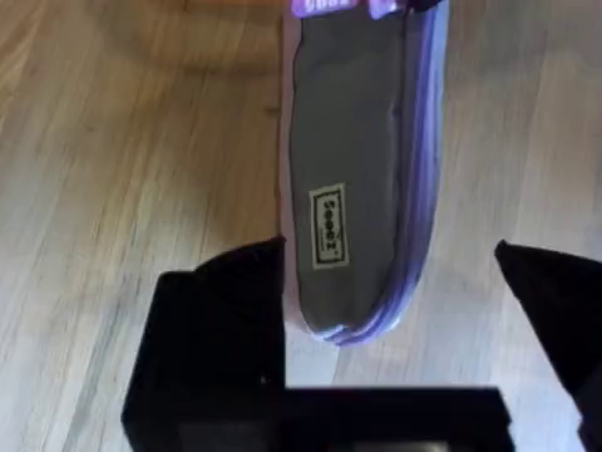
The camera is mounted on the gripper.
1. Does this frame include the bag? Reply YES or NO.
YES
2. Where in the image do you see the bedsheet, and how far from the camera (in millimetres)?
no bedsheet in view
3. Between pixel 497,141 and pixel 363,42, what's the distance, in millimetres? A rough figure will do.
139
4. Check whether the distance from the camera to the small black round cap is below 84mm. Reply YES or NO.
not visible
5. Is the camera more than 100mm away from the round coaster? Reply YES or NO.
not in view
